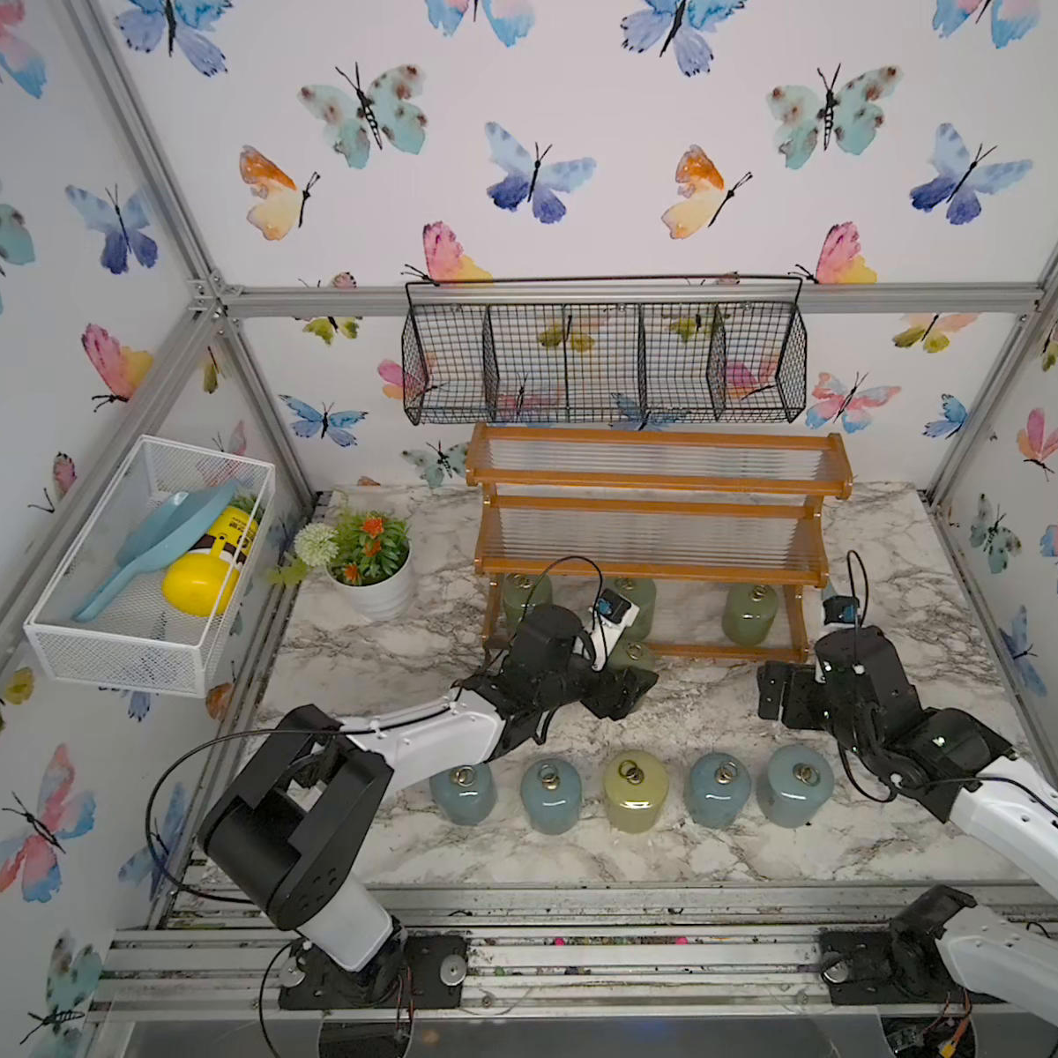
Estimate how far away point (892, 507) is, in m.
1.222
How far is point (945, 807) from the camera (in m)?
0.540
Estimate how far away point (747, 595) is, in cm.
96.8
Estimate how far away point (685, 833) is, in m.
0.855
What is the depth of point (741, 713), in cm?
96.2
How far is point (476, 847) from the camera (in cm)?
84.4
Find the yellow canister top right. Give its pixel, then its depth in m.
(637, 787), 0.805 m
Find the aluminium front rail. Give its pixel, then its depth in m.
(636, 949), 0.778 m
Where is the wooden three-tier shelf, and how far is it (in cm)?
(711, 543), 116.5 cm
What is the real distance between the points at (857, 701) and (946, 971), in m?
0.287
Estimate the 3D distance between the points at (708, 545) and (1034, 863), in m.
0.722
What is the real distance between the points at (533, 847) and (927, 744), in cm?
50.6
